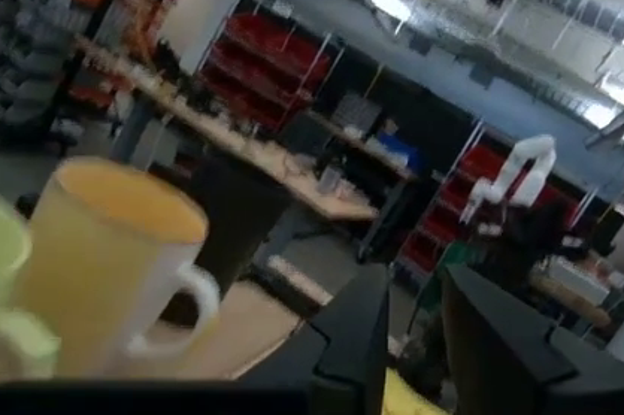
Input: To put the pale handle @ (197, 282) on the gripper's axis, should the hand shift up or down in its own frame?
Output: Down.
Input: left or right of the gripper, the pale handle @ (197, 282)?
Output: Left.
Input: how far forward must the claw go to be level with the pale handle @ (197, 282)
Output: 0.144 meters.
